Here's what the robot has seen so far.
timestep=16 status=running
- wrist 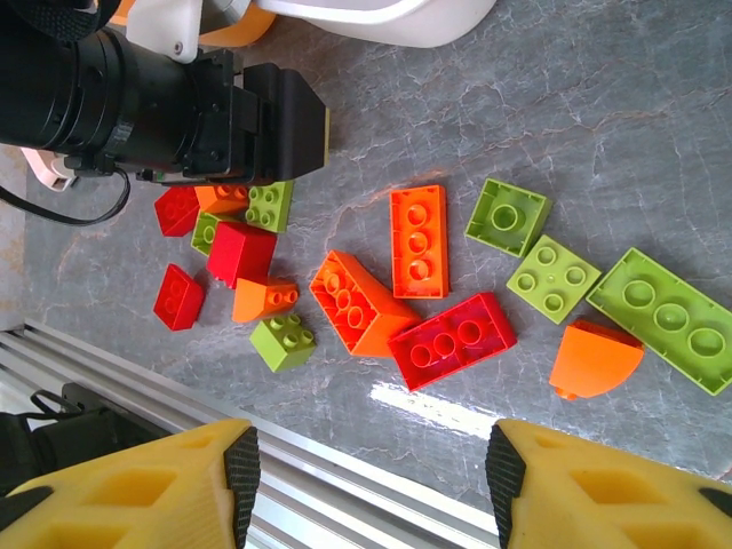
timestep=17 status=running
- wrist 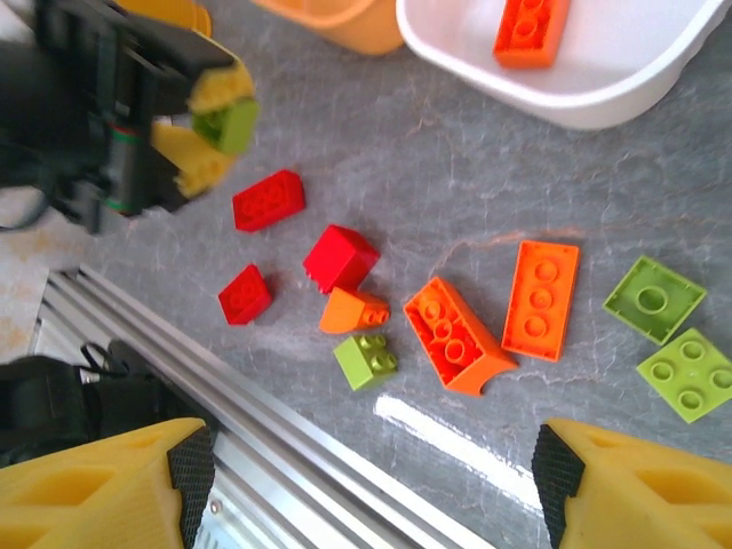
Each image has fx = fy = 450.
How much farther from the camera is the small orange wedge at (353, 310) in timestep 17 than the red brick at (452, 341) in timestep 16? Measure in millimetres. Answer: 52 mm
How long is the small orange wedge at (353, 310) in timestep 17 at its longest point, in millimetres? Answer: roughly 42 mm
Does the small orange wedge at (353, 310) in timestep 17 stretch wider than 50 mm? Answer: no
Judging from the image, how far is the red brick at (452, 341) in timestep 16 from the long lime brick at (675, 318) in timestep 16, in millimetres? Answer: roughly 104 mm
